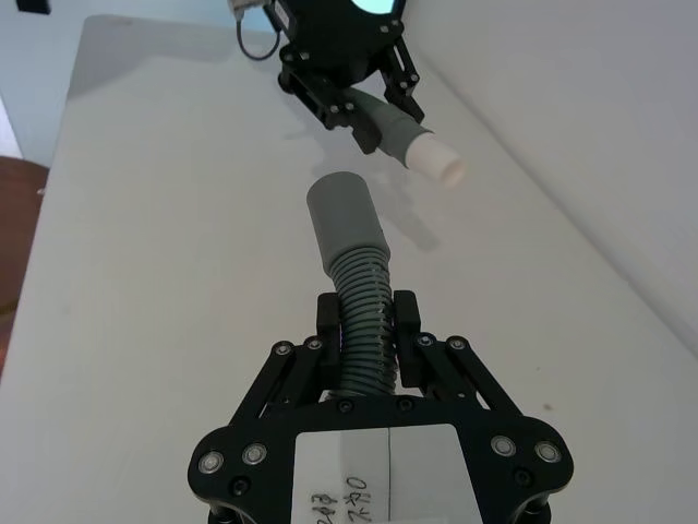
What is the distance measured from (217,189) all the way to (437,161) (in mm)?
263

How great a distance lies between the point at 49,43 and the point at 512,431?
1.21 metres

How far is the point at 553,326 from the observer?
13.70 inches

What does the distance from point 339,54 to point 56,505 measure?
11.34 inches

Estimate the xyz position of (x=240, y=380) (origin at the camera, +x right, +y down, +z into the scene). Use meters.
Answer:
(-0.073, 0.079, 0.283)

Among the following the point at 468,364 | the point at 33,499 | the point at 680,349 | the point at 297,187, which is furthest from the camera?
the point at 297,187

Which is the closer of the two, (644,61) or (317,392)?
(317,392)

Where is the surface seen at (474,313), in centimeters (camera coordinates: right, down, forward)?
(10.0, 4.2, 34.6)

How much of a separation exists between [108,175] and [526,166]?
488 mm

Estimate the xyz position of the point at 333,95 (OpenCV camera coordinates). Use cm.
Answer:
(-1.0, -9.6, 24.6)

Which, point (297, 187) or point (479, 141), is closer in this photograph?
point (297, 187)

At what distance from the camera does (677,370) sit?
330 millimetres

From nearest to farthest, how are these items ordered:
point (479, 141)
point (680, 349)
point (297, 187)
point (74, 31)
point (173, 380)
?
point (173, 380) < point (680, 349) < point (297, 187) < point (479, 141) < point (74, 31)

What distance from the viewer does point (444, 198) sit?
454 millimetres

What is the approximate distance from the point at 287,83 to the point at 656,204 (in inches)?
14.21

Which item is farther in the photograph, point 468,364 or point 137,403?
point 137,403

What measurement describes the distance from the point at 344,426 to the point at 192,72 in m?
0.60

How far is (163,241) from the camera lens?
365 millimetres

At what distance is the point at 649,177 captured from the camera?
404 mm

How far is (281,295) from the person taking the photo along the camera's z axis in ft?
1.11

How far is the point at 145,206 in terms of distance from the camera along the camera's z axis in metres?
0.39

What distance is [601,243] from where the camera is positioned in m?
0.45

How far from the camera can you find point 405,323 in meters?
0.16
